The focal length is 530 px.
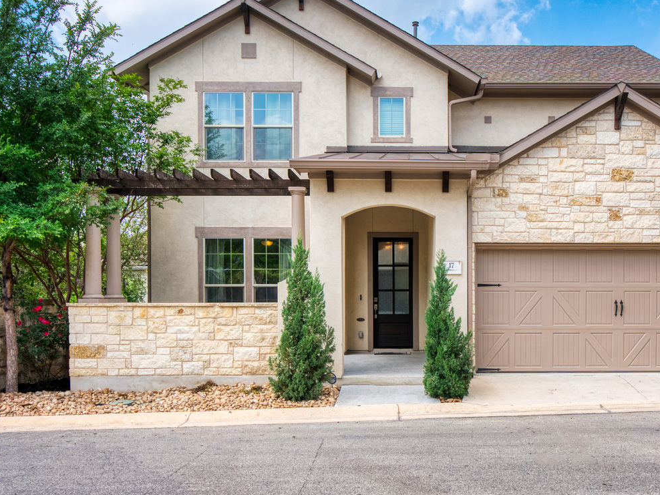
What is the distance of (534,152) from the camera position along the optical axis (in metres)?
8.85

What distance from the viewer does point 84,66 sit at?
8587 mm

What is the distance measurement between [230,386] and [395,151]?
5.78 meters

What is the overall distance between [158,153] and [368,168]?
4.25 meters

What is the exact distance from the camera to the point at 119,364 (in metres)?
8.90

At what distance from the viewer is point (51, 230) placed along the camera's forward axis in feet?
25.6

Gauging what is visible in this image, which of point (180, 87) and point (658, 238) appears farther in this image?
point (180, 87)

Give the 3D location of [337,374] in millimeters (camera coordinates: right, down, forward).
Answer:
(164, 2091, 8768)

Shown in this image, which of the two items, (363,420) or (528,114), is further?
(528,114)

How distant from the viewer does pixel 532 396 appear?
7553 mm

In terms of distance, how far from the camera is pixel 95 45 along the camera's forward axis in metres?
8.69

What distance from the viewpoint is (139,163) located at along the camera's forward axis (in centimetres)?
981

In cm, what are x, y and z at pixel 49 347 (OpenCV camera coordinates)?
(-473, 170, 969)

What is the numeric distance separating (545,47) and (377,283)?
923 centimetres

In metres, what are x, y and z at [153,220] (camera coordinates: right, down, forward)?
(-3.64, -0.58, 11.70)

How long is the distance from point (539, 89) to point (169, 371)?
10.2 m

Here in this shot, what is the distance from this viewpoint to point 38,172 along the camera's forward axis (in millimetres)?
8426

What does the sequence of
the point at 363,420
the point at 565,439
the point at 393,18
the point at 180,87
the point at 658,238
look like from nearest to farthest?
1. the point at 565,439
2. the point at 363,420
3. the point at 658,238
4. the point at 180,87
5. the point at 393,18

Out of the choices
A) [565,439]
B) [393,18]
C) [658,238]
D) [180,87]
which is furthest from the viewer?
[393,18]

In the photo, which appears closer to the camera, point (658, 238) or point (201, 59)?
point (658, 238)

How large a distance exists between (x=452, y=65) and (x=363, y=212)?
3750 millimetres

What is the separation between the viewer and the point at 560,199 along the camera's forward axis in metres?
8.76

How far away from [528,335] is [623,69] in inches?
325
